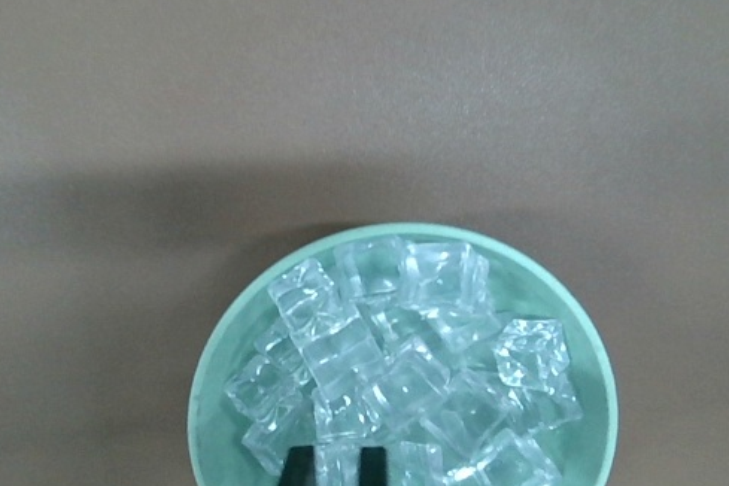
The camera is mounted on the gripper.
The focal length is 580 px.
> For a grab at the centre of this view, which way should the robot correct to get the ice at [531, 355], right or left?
right
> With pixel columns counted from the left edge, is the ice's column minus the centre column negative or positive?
positive
